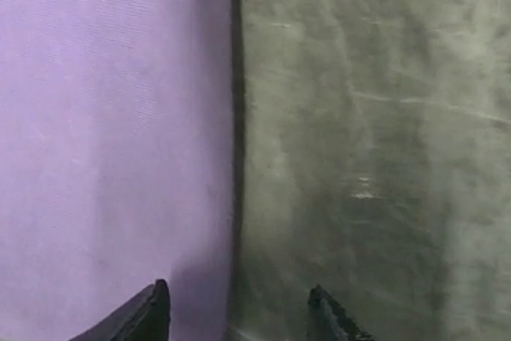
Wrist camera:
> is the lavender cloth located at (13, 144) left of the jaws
yes
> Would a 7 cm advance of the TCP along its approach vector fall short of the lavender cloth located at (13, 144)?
no
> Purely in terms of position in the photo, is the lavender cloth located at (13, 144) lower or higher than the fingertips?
higher
